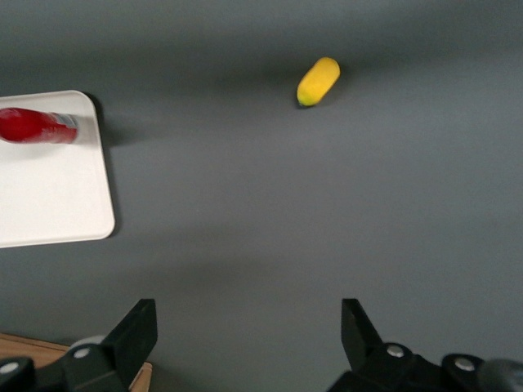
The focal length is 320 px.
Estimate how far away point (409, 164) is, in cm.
56.5
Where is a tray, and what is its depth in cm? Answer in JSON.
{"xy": [57, 205], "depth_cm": 58.1}
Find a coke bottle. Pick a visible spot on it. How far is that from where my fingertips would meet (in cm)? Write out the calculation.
Where the fingertips would meet: at (245, 304), depth ≈ 15.5 cm
Coke bottle: at (37, 126), depth ≈ 44.1 cm
Ahead = object depth - fingertip depth = 44.1 - 15.5 = 28.6 cm
Right of the fingertips ≈ -31.3 cm
Down from the fingertips ≈ -15.3 cm
Distance = sqrt(ahead^2 + right^2 + down^2) = sqrt(28.6^2 + (-31.3)^2 + (-15.3)^2) = 45.1 cm
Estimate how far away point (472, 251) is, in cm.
59.1
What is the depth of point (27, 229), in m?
0.589
